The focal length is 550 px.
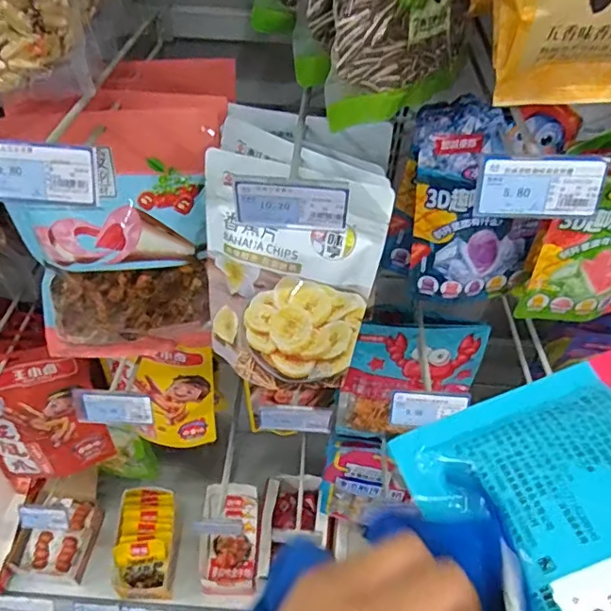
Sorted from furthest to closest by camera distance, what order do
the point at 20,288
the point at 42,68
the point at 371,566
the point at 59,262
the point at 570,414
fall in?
the point at 20,288 > the point at 59,262 > the point at 42,68 > the point at 570,414 > the point at 371,566

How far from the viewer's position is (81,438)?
818 millimetres

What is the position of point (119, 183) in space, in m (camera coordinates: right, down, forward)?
(-0.176, -0.115, 0.519)

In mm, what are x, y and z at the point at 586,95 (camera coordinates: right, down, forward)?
(171, -128, 335)

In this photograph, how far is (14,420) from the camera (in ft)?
2.471

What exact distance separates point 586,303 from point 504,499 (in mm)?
344

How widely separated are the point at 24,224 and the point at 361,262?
325 mm

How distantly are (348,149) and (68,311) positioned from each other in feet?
1.143

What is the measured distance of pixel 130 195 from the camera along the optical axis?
530 mm

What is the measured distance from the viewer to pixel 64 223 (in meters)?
0.526

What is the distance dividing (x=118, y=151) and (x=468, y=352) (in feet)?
1.568

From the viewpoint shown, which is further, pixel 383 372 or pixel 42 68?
pixel 383 372

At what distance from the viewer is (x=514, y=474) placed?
277mm

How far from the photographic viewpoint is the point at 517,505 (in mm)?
268

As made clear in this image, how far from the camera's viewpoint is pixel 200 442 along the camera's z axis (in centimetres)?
89.0

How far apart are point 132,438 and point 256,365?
28.53 inches

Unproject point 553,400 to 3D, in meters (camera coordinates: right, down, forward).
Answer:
(0.136, 0.052, 0.300)

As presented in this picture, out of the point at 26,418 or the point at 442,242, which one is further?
the point at 26,418

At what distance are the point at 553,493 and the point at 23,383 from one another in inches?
26.39

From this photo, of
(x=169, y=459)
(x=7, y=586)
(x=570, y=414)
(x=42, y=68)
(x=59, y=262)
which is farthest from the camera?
(x=169, y=459)

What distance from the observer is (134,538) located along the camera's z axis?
3.648ft

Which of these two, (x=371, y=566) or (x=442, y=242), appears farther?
(x=442, y=242)

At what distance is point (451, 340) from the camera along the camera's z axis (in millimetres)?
700
